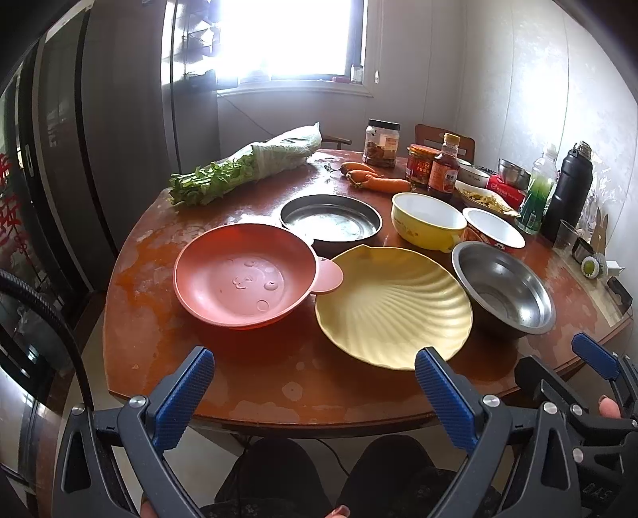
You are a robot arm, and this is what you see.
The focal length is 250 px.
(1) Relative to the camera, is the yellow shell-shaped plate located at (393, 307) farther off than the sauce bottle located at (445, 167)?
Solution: No.
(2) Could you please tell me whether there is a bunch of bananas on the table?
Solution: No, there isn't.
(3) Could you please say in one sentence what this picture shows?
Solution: It shows a reddish-brown table holding dishes, vegetables, jars and bottles, with black and blue grippers in the foreground.
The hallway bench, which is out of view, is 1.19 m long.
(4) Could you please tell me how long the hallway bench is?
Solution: 1.19 m
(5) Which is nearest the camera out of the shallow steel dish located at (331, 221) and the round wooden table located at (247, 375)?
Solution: round wooden table
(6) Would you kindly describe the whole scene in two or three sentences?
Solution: A glossy reddish-brown table stands in a room with a bright window behind it. On it are several bowls and plates, some carrots, a wrapped bunch of leafy greens, and a group of jars and bottles. Black grippers with blue pads reach in from the lower edge, and a seated person's dark-clothed legs are visible below the table.
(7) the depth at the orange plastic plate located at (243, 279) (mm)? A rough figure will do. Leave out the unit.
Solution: 238
